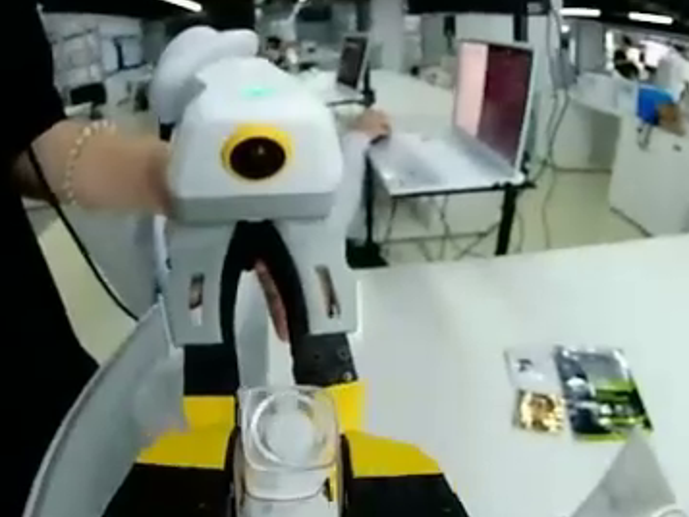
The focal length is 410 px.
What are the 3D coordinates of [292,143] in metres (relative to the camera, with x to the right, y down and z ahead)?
(-0.020, -0.045, 0.154)

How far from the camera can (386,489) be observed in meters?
0.08

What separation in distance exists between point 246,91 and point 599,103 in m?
3.63

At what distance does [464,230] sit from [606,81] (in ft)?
6.49

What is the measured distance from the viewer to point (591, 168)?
3383mm

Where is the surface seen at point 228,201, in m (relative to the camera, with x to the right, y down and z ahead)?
(-0.050, -0.025, 0.172)

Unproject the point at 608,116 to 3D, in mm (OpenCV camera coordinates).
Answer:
(2510, -1259, 3058)

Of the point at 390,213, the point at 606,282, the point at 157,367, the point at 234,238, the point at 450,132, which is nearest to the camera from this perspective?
the point at 234,238

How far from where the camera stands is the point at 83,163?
27.7 cm

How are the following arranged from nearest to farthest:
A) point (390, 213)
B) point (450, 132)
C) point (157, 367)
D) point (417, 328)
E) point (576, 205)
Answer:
point (157, 367) → point (417, 328) → point (450, 132) → point (390, 213) → point (576, 205)

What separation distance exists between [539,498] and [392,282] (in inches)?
16.29

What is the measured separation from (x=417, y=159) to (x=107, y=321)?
1785mm

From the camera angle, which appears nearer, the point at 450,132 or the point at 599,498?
the point at 599,498

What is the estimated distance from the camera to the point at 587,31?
3991 millimetres

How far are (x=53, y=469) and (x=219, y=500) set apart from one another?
0.22 meters

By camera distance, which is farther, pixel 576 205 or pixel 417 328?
pixel 576 205

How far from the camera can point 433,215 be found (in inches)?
100.00

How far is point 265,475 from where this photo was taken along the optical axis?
99 mm

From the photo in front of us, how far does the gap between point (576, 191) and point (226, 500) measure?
11.946 ft

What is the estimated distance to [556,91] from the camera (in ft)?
10.68

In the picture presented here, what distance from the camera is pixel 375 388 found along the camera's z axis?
18.52 inches

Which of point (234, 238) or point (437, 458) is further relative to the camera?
point (437, 458)

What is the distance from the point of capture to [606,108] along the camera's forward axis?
8.676 feet
